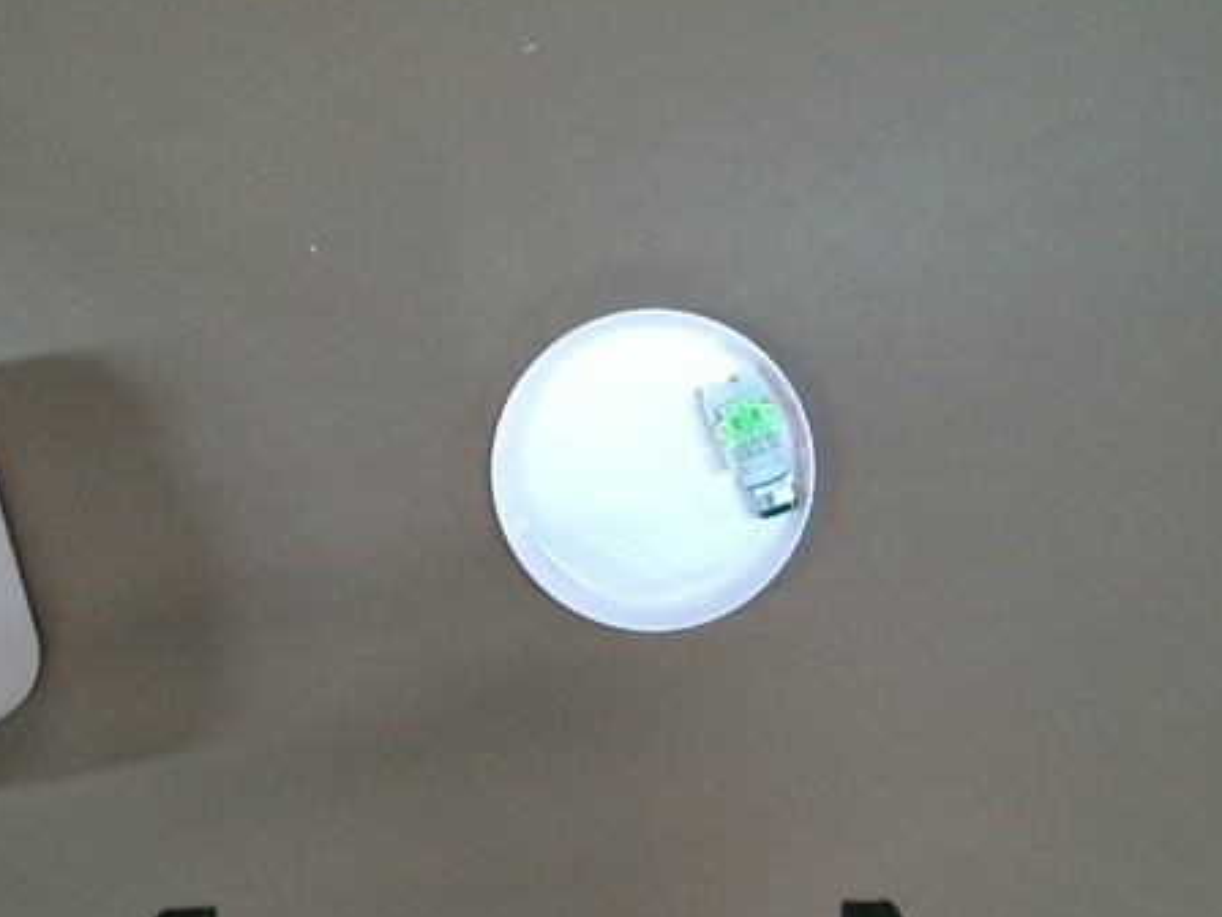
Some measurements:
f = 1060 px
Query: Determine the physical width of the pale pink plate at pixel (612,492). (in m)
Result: That'd be about 0.184 metres.
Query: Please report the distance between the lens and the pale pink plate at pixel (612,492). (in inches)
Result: It's 24.5 inches away.
